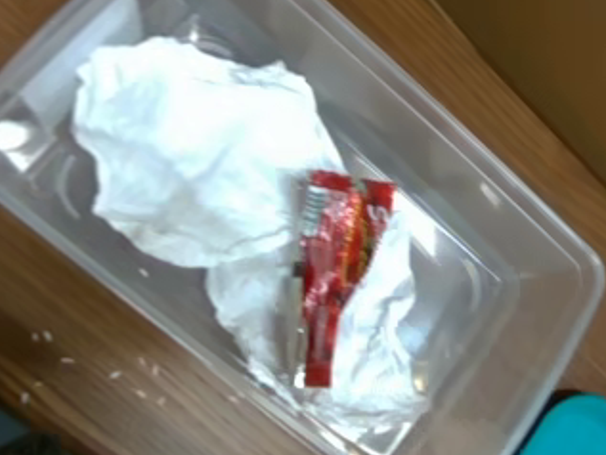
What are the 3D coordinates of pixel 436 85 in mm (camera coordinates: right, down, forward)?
(103, -109, 472)

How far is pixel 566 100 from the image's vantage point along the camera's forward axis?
45.9cm

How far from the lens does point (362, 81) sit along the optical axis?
0.373 m

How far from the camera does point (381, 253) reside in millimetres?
405

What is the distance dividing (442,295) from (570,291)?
0.098 m

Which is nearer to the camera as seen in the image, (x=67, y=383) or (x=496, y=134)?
(x=67, y=383)

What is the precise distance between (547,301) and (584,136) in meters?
0.158

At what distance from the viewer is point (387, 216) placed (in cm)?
39.4

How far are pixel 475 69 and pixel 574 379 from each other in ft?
0.837

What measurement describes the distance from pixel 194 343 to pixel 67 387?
12.1 cm

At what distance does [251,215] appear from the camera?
0.395 m

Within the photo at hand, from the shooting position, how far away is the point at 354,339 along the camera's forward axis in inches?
15.67

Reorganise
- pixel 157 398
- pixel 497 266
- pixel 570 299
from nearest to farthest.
pixel 570 299
pixel 157 398
pixel 497 266

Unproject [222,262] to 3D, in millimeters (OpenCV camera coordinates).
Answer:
(-49, 22, 394)

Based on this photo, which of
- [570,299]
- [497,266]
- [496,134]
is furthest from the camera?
[496,134]

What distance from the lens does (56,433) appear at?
1.244ft

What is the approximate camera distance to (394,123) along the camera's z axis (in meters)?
0.391

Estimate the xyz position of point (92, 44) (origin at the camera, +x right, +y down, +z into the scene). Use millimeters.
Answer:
(-109, -95, 340)

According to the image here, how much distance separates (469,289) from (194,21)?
26.6 cm

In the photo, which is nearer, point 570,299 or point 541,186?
point 570,299

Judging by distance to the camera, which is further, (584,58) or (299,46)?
(584,58)

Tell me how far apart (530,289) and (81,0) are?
323mm

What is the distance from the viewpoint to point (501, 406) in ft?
1.180
